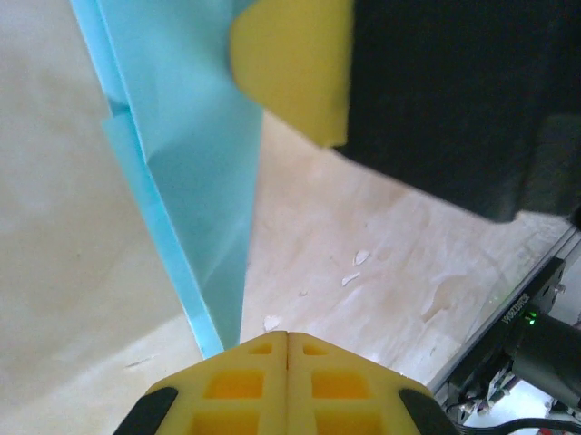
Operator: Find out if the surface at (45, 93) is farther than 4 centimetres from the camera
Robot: Yep.
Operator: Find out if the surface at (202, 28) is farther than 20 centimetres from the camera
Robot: Nope.
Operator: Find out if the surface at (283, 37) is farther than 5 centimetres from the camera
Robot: Yep.
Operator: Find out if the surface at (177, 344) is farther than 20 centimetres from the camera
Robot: Nope.
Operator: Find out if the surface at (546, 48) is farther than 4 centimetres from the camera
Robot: Yep.
